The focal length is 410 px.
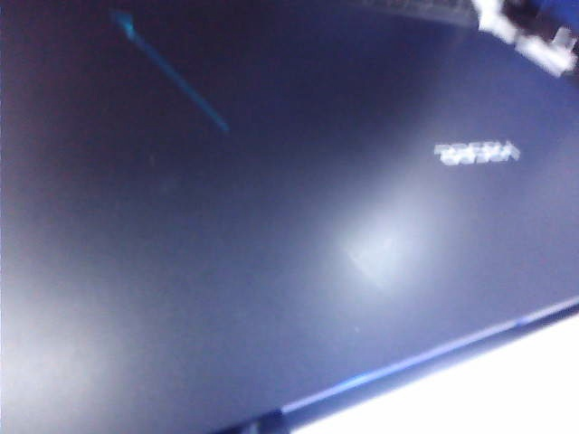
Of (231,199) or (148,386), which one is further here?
(231,199)

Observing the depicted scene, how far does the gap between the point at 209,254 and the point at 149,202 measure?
0.099ft

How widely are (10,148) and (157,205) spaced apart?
54 mm

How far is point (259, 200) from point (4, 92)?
0.351 feet

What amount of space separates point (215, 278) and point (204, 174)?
0.049 metres

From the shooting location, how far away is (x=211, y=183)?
0.546ft

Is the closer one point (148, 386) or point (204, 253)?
point (148, 386)

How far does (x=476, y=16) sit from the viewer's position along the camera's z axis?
1.316 feet

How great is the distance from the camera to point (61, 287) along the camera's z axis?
0.123 metres

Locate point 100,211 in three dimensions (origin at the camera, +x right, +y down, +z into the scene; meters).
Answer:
(-0.068, -0.002, 0.143)

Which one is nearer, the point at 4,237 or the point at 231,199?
the point at 4,237

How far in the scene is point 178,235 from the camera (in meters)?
0.146

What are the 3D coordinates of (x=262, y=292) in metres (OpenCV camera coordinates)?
(-0.012, 0.026, 0.142)

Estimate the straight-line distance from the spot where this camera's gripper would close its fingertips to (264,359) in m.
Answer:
0.034

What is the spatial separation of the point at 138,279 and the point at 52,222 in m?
0.035

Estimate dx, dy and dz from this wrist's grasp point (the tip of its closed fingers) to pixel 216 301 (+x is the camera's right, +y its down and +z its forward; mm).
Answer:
(-17, -11, 40)

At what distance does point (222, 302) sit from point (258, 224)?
3.7 cm

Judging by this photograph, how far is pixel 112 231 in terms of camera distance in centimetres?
13.9

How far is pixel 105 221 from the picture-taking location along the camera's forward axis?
141mm

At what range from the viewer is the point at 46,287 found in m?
0.121

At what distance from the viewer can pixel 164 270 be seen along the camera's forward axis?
5.36 inches

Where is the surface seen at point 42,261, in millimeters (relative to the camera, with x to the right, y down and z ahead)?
(-77, 13, 126)

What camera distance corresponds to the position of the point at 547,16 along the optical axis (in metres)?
0.452
